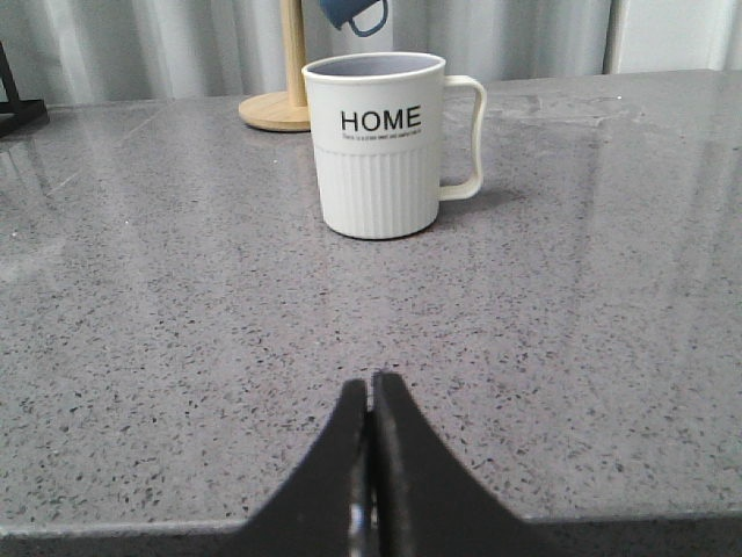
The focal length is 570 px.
- What gripper opening do I need for the cup near (383,144)? A rough figure will do. Spell it out.
- One hundred five millimetres.
- What's the camera's distance to the cup near (383,144)? A rough figure will do. Spell it out.
- Three hundred eighteen millimetres.
